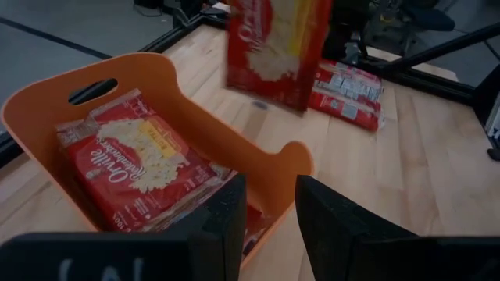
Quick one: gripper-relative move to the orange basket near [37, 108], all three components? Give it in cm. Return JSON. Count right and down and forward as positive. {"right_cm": -23, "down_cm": 0, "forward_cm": 16}
